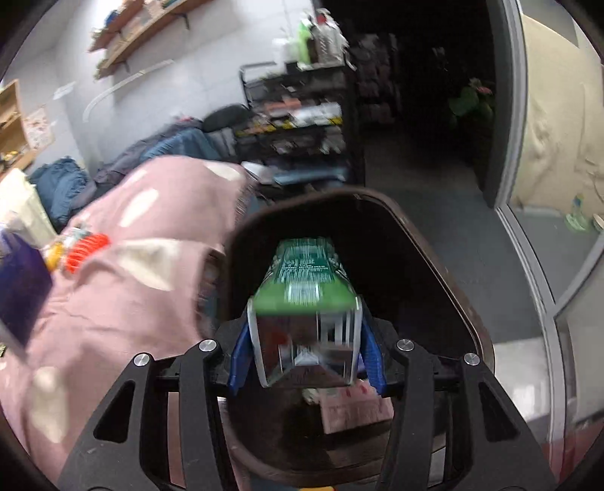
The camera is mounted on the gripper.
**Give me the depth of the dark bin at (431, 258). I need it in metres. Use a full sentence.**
The dark bin at (431, 258) has a depth from the camera of 0.190 m.

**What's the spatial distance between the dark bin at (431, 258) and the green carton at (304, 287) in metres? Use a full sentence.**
The dark bin at (431, 258) and the green carton at (304, 287) sit about 0.147 m from each other.

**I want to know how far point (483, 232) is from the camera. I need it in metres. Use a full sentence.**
The image puts point (483, 232) at a depth of 1.061 m.

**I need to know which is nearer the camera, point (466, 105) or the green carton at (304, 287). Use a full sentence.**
Of point (466, 105) and the green carton at (304, 287), the lower depth value goes to the green carton at (304, 287).

